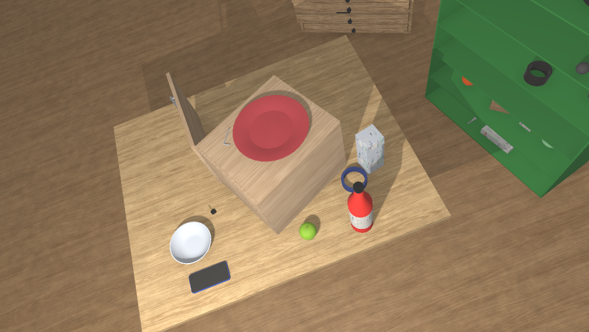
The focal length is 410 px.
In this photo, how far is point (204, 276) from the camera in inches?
56.07

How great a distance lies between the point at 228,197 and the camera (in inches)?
61.33

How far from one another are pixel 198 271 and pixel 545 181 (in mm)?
1739

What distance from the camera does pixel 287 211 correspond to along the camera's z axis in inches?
54.60

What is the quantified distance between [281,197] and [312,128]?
238 mm

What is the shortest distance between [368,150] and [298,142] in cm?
24.6

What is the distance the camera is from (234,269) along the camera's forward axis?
4.677ft

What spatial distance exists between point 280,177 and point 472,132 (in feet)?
4.806

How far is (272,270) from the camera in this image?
1.399 metres

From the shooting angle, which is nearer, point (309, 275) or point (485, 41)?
point (485, 41)

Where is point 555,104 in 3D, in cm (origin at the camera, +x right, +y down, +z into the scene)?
(103.3, -24.2, 163.1)

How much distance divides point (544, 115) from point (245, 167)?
54.90 inches

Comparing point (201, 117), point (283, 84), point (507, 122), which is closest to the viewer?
point (283, 84)

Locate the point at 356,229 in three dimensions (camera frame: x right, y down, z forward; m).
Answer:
(0.211, 0.216, 1.394)

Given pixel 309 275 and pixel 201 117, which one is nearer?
pixel 201 117

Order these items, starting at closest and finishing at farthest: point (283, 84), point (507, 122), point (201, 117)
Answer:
point (283, 84), point (201, 117), point (507, 122)

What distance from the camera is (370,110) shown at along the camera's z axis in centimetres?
162.2

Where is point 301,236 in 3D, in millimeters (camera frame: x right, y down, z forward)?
(25, 240, 1398)

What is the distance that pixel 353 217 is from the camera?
1301 mm

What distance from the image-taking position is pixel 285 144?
1275mm

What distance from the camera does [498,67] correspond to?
5.759 feet

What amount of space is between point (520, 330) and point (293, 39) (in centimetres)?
214.2

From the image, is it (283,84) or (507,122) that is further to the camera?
(507,122)
